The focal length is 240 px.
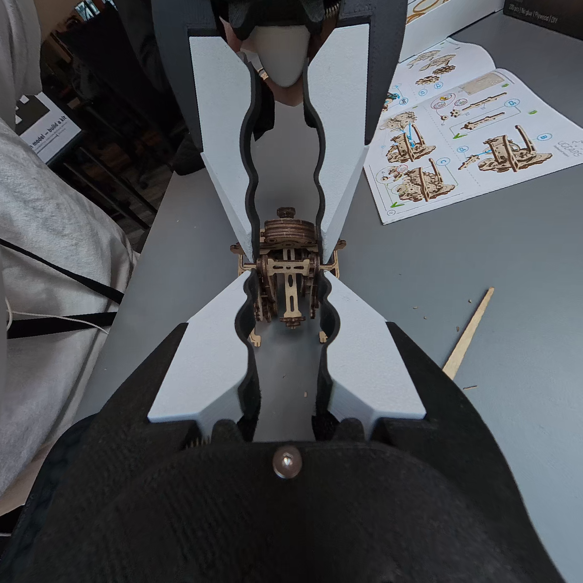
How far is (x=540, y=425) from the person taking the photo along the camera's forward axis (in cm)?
10.9

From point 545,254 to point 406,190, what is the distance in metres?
0.105

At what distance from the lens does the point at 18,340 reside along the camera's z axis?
211 mm

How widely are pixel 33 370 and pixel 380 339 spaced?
28.9cm

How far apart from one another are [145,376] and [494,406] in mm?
152

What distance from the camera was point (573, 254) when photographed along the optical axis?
5.38 inches

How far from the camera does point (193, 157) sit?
0.394 m

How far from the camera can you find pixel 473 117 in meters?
0.217

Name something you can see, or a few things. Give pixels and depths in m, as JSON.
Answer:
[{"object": "open instruction booklet", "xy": [473, 132], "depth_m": 0.209}, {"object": "box", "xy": [536, 15], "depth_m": 0.244}, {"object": "model", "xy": [290, 293], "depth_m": 0.159}, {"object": "thin wooden stick", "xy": [470, 331], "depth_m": 0.136}]

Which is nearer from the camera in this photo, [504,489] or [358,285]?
[504,489]

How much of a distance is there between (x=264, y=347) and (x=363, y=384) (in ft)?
0.408

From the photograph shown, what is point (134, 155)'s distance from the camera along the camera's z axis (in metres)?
2.705

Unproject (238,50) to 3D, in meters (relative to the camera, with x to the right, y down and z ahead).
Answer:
(-0.026, -0.120, 0.122)

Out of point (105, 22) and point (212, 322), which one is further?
point (105, 22)

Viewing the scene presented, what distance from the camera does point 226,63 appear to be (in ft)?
0.332

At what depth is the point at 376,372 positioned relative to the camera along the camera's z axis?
74 millimetres

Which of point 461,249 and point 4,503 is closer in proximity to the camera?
point 461,249

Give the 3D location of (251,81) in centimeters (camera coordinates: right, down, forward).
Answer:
(-1.7, -8.9, 10.4)
